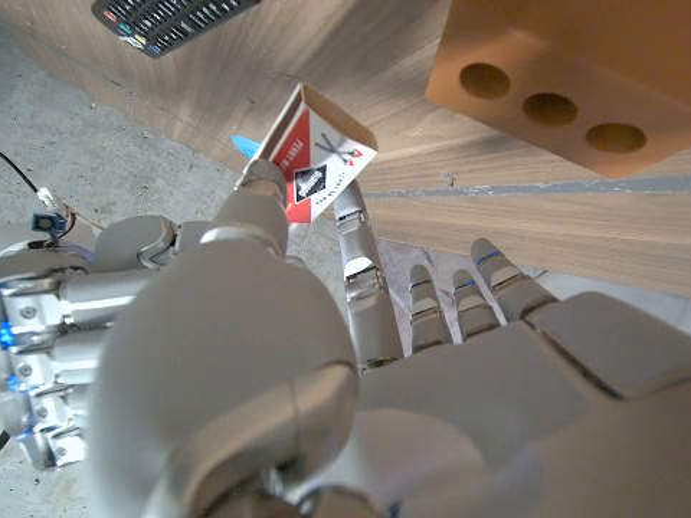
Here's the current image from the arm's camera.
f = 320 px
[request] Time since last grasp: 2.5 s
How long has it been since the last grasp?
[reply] 2.5 s
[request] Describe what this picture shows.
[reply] A grey robotic hand holds a small red and white matchbox over a wood-grain surface, with an orange-brown block with three holes and a black remote control nearby.
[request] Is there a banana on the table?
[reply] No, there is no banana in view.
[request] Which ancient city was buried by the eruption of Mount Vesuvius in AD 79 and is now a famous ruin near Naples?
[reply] Pompeii
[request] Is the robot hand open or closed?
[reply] The hand is partly closed, with its thumb and a finger pinching an object.
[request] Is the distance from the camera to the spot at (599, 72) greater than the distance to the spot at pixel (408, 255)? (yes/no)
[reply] no
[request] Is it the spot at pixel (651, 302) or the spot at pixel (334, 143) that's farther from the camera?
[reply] spot at pixel (651, 302)
